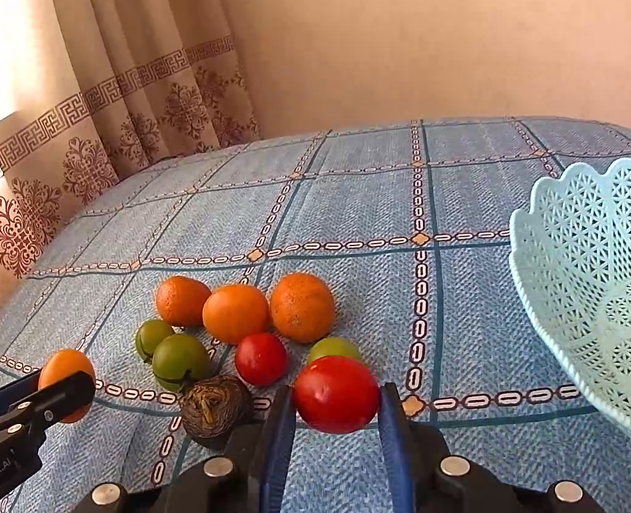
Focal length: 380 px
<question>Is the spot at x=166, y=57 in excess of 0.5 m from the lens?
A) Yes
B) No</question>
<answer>A</answer>
